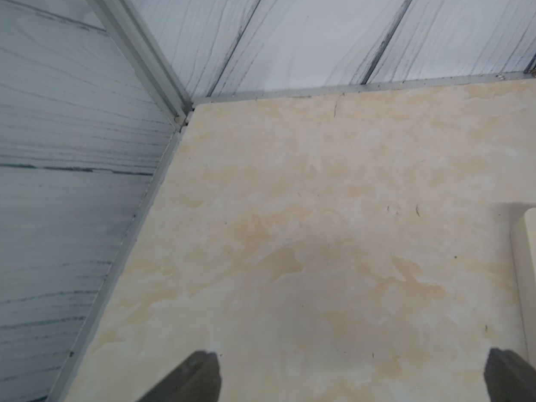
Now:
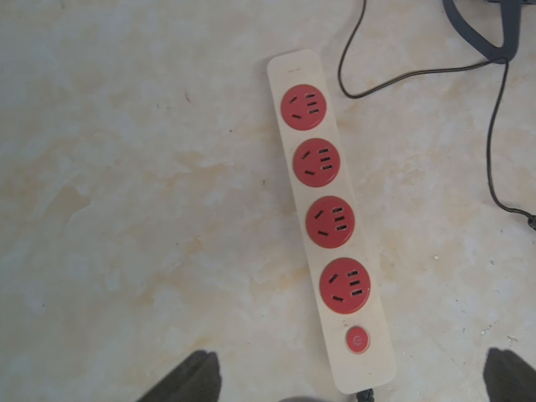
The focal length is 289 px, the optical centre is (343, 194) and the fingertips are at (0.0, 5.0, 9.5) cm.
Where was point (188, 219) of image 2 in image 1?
[391, 332]
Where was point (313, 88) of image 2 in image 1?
out of view
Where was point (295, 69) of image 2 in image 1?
out of view
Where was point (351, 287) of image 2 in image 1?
out of view
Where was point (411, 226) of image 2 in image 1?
out of view
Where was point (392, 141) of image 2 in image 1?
out of view
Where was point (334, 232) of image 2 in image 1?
out of view
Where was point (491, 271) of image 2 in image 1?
out of view
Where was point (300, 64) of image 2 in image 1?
out of view
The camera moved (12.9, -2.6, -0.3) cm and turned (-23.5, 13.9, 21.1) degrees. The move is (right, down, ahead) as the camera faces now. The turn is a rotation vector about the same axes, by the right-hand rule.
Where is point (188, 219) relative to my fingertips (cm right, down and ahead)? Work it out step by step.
Match in image 1: (391, 332)
Lens distortion: small
Corrected for the turn = (391, 332) rotated by (23.5, -13.9, -21.1) degrees = (341, 194)
Disparity in x = 341 - 188 = 153 px
Pixels from centre = 341 - 343 = -2 px
Depth = (focal length * move right - pixels from centre * move ahead) / disparity = (289 * 12.9 - (-2) * (-0.3)) / 153 = (3728.1 - 0.6) / 153 = 3727.5 / 153 = 24.4 cm
Right of the camera: about -13.2 cm
Down from the camera: about 2.0 cm
From the fingertips = (right, down, depth) - fingertips = (-13.2, 2.0, 24.4) - (0.0, 5.0, 9.5) = (-13.2, -3.0, 14.9) cm
Is that point where the fingertips would close? no
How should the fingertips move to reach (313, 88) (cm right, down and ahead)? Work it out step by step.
Match in image 1: out of view, so can't triangulate
Depth: about 23.5 cm
Right of the camera: about -2.4 cm
Down from the camera: about -8.1 cm
From the fingertips = (right, down, depth) - fingertips = (-2.4, -8.1, 23.5) - (0.0, 5.0, 9.5) = (-2.4, -13.1, 14.0) cm
Is that point where the fingertips would close? no
